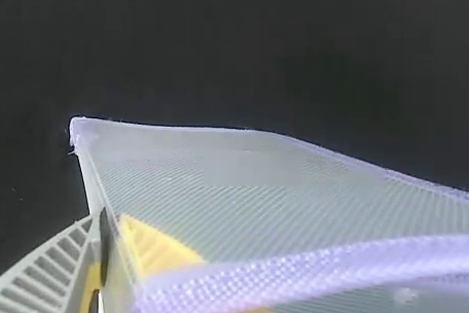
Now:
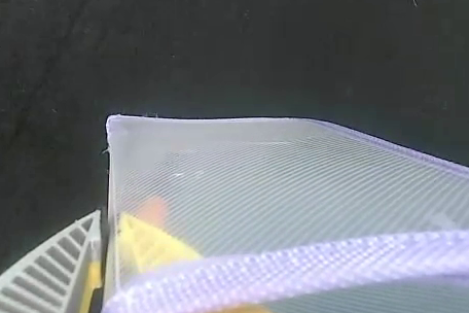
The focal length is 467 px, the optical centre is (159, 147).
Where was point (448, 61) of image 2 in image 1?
out of view
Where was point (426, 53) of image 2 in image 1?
out of view
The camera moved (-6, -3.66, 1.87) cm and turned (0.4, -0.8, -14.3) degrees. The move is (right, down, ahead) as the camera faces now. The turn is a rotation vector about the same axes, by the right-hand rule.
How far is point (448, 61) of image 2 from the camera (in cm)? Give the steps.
Match in image 1: out of view, so can't triangulate
Depth by eye ≈ 31.8 cm
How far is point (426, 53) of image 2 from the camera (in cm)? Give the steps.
Match in image 1: out of view, so can't triangulate
Depth by eye ≈ 31.5 cm
